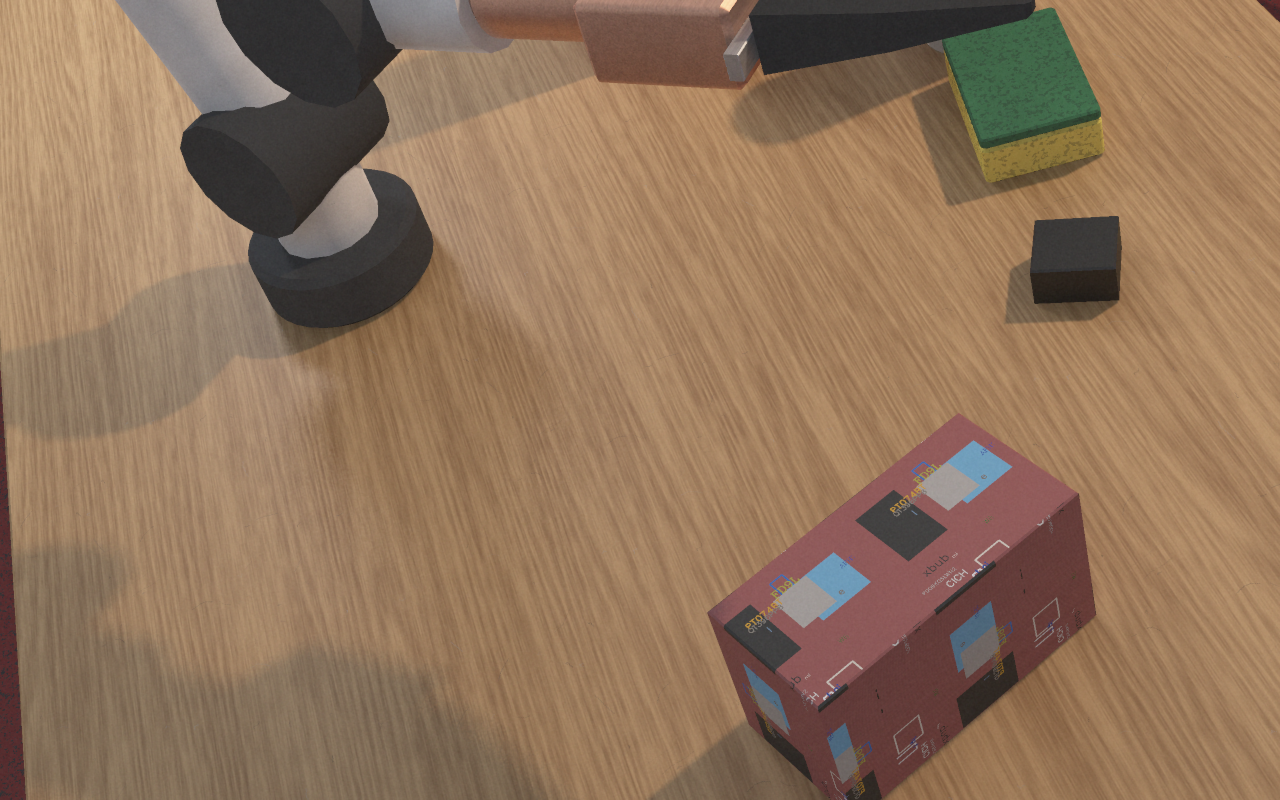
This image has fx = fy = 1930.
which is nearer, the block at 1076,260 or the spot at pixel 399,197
The block at 1076,260.
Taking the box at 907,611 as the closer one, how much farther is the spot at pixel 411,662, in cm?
Approx. 14.3 centimetres.
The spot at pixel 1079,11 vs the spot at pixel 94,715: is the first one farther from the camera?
Yes.
